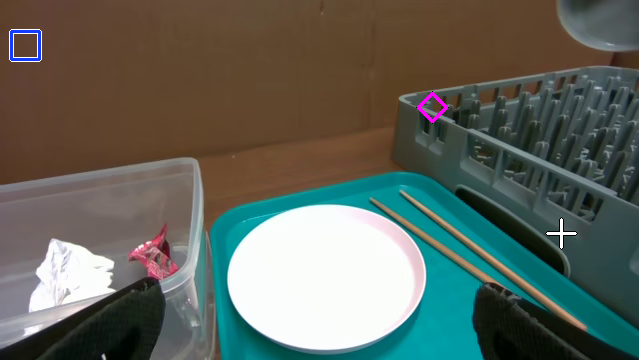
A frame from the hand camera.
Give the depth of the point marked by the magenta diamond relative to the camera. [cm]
Roughly 54.5 cm
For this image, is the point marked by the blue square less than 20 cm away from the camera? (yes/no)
No
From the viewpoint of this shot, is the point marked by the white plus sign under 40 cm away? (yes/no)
Yes
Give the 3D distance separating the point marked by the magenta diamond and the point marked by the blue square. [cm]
Roughly 61.0 cm
